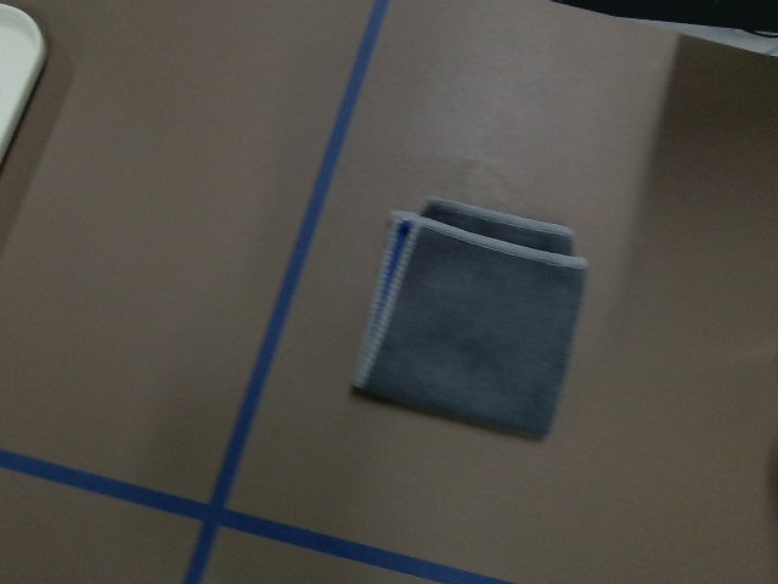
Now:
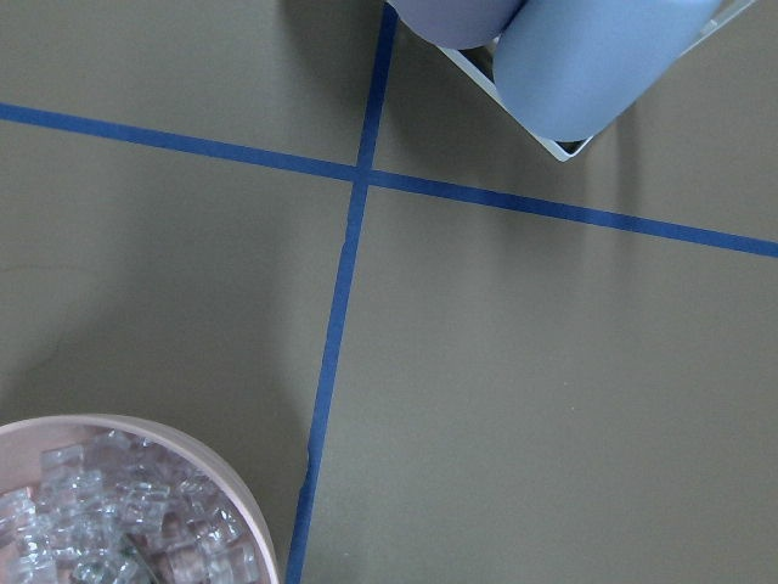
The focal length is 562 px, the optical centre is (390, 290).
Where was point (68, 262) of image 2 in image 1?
out of view
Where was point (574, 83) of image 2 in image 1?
out of view
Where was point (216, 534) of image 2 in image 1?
out of view
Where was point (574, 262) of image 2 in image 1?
out of view
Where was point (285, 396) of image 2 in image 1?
out of view
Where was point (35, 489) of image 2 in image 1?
out of view
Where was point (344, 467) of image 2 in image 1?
out of view
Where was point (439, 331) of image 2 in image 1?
out of view
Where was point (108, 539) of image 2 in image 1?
out of view
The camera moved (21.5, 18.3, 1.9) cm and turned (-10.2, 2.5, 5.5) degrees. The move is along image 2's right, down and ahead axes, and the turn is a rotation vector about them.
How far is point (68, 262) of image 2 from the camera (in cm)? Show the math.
In image 1: out of view, so can't triangulate
Depth by eye ≈ 35.7 cm
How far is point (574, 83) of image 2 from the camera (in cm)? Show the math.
In image 1: out of view, so can't triangulate
Depth by eye ≈ 26.4 cm
